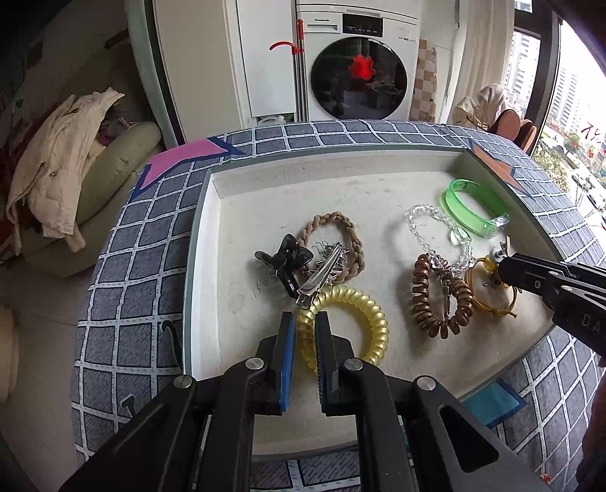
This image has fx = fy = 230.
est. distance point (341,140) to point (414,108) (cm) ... 116.9
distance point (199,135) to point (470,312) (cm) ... 101.6
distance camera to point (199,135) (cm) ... 78.7
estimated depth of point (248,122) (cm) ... 95.2
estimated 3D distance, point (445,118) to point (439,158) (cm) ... 137.6
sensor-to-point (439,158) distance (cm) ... 21.6
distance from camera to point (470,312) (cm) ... 10.6
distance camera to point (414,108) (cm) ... 102.3
